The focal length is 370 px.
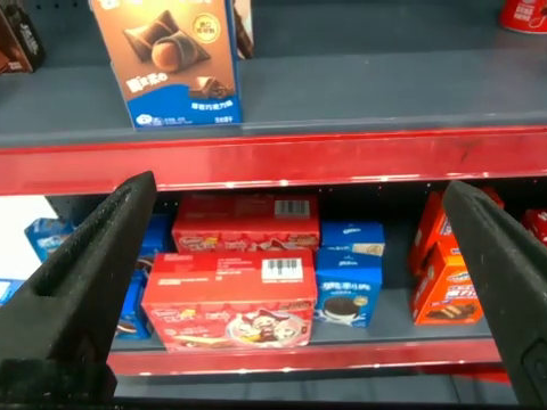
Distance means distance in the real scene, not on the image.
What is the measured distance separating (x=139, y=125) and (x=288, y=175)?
13.5 cm

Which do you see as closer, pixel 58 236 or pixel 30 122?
pixel 30 122

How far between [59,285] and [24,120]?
32.8 cm

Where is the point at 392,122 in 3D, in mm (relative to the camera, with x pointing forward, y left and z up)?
(304, -97, 67)

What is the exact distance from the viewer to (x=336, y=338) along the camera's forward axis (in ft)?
2.038

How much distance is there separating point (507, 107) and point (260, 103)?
20.9 cm

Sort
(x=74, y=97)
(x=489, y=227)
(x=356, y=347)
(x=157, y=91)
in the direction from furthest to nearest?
(x=356, y=347)
(x=74, y=97)
(x=157, y=91)
(x=489, y=227)

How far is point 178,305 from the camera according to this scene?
541mm

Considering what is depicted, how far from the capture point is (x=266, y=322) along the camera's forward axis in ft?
1.862

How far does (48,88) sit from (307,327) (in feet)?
1.523

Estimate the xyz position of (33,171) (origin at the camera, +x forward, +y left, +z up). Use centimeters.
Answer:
(33.0, 21.5, 3.0)

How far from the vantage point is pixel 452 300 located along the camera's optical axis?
1.925 feet

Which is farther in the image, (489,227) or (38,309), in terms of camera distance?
(489,227)

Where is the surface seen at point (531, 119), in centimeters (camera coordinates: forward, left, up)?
(29.8, -20.6, 6.9)

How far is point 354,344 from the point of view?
0.619 metres

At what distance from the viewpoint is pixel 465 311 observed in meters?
0.609

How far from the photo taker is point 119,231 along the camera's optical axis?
96 millimetres

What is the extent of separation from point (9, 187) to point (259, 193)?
391 mm

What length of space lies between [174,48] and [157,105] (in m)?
0.051

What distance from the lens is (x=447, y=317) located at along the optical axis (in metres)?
0.625

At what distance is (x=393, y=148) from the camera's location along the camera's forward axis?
11.91 inches

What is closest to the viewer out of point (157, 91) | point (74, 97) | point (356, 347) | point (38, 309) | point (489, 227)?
point (38, 309)
